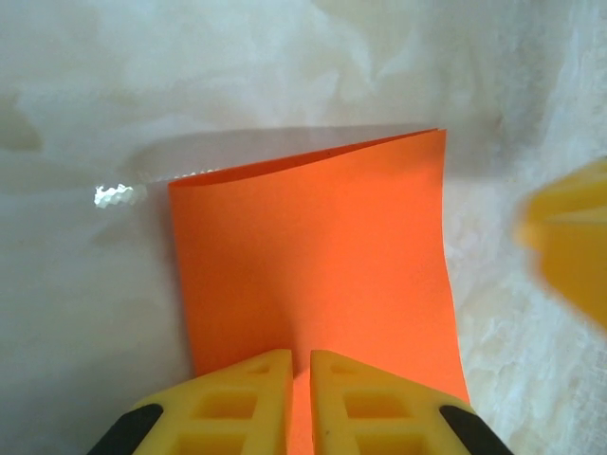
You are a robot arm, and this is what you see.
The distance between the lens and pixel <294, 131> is 8.6 cm.
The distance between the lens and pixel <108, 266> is 6.5 cm.
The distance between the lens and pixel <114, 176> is 6.4 cm.
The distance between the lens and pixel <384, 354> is 11.5 cm.
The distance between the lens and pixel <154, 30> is 6.4 cm.
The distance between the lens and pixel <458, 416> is 6.0 cm.
